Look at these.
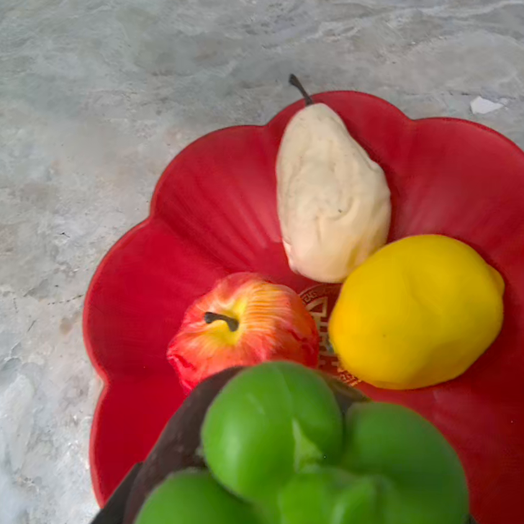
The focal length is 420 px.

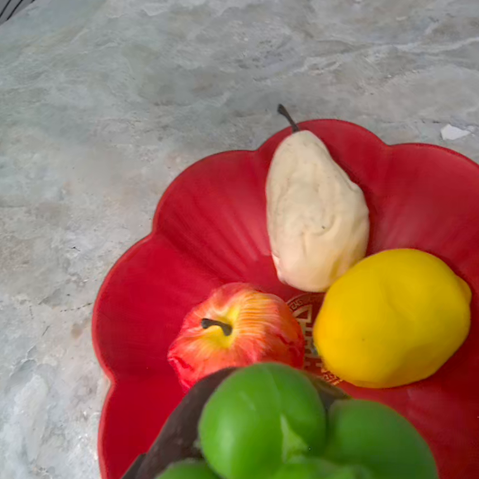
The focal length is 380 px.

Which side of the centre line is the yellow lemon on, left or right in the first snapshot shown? right
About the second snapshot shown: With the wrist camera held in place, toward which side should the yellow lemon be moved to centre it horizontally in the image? left
